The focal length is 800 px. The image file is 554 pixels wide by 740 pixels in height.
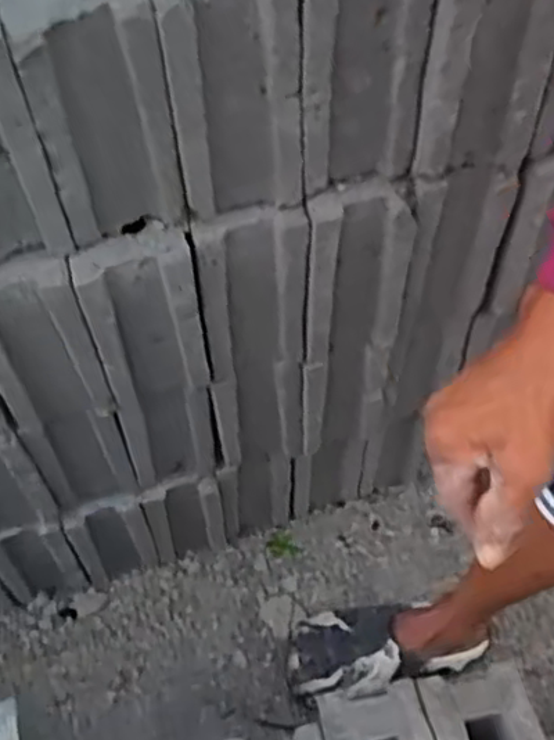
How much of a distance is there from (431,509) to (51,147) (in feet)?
2.66

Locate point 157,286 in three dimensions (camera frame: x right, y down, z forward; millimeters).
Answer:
(-103, -72, 680)

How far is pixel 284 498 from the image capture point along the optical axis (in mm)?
1095

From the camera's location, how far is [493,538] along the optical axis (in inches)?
17.64

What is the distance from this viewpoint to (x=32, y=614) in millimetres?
1076

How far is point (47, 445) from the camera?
81.6cm

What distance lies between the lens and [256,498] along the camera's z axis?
1.08 meters

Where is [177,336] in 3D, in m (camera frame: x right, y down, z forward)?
(-0.092, -0.032, 0.736)

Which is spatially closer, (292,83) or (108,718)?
(292,83)

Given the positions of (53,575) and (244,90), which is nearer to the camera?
(244,90)

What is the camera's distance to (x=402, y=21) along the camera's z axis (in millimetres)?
557

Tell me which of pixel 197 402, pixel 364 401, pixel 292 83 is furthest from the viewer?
pixel 364 401

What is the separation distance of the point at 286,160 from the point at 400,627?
2.029ft

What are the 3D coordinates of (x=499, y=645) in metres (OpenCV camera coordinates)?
(0.290, 0.360, 1.063)

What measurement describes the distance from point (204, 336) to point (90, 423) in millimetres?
162

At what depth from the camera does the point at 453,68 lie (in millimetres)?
583

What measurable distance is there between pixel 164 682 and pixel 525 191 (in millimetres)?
741

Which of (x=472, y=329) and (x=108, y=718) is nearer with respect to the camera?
(x=472, y=329)

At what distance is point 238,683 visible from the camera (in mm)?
1028

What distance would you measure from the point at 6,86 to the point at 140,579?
0.76 meters

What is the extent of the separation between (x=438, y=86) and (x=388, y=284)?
0.21 metres

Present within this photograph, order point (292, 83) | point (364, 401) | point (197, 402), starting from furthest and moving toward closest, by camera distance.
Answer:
point (364, 401), point (197, 402), point (292, 83)

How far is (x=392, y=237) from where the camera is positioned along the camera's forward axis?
71.5cm
